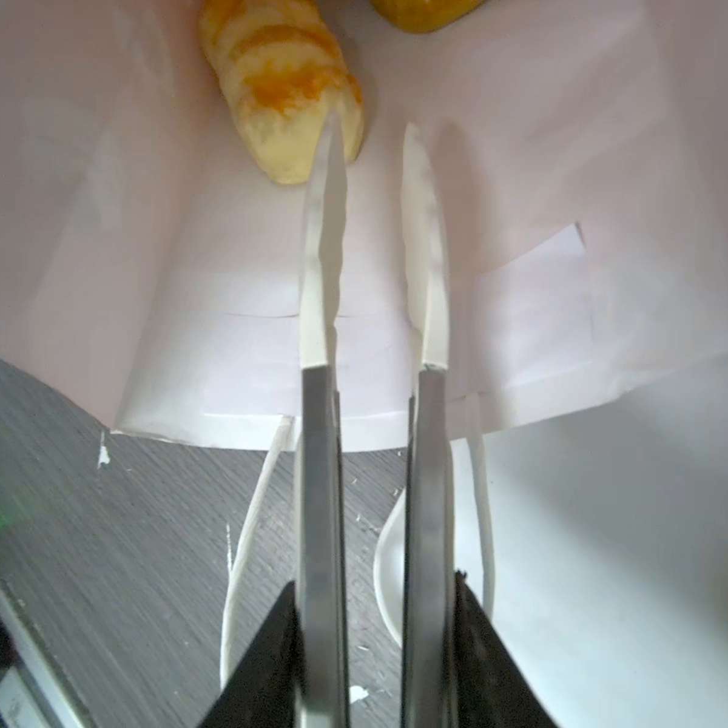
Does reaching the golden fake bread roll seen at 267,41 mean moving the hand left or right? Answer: Confirmed: left.
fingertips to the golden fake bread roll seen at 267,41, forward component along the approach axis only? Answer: Roughly 140 mm ahead of the tips.
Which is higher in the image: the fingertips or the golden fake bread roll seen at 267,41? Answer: The golden fake bread roll seen at 267,41 is higher in the image.
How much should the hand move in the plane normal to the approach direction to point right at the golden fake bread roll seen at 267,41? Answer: Go 41 mm to the left and 124 mm up.
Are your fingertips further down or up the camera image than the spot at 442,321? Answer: The fingertips are further down in the camera image.
